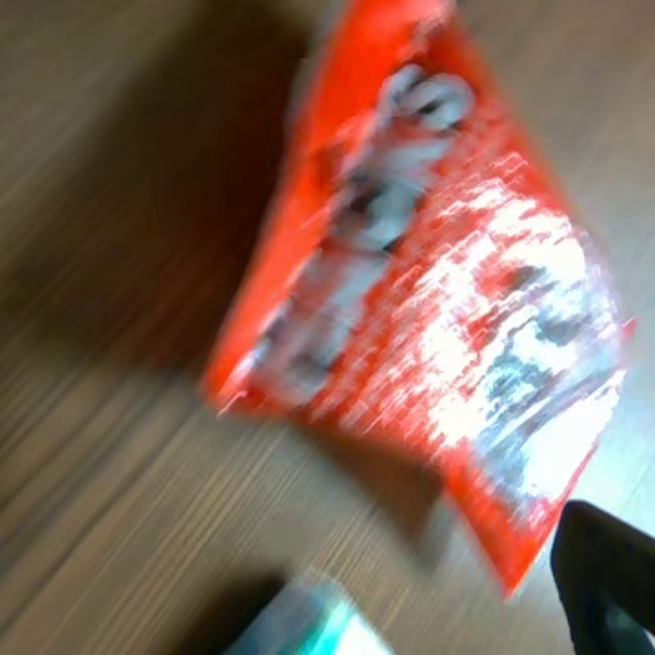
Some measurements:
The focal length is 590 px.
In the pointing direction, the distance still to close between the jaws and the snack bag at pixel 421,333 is 5.6 cm.
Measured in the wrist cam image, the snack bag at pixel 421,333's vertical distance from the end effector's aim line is 0.8 cm up.
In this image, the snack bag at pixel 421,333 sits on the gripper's right.
